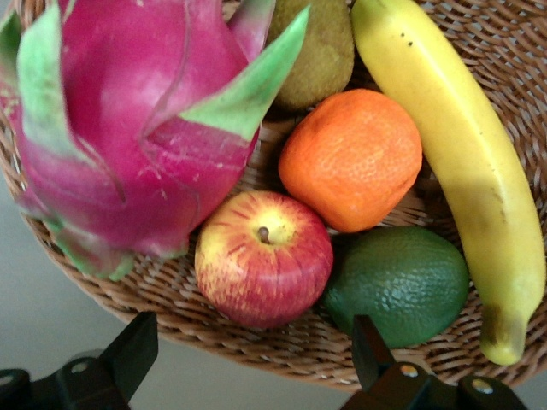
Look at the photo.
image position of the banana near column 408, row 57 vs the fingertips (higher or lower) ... higher
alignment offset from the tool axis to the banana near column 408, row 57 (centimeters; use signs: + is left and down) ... -8, -14
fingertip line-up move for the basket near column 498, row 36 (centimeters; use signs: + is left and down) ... -14, -16
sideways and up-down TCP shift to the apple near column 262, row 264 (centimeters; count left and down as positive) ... 0, -4
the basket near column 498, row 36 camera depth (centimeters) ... 19
